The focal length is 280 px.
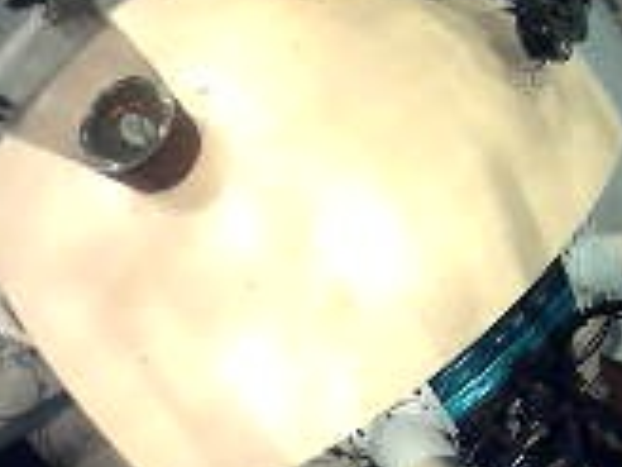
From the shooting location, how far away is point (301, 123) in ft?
1.180

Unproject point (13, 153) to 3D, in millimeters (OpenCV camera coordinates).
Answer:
(-483, -190, 331)

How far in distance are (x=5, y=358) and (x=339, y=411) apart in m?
1.593

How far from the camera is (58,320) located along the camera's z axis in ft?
0.996

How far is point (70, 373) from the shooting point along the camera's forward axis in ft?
0.962

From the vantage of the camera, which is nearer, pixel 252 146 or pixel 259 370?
pixel 259 370

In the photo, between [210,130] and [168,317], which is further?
[210,130]

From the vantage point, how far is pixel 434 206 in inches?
14.16

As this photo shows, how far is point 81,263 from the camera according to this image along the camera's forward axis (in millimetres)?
318

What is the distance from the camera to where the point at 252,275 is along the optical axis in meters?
0.333

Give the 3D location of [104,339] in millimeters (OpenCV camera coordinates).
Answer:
(-286, 133, 307)

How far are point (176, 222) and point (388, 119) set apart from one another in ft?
0.967

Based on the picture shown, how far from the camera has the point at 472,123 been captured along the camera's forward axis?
0.380 metres

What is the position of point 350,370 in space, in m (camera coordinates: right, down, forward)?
(0.055, 0.165, 0.328)

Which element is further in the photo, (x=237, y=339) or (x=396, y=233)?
(x=396, y=233)

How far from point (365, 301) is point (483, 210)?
0.661ft

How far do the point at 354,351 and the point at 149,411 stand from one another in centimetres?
30.1

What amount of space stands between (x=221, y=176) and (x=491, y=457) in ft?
2.197

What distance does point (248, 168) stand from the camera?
348mm

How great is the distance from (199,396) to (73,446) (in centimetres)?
146.5

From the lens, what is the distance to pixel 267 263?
0.336 metres
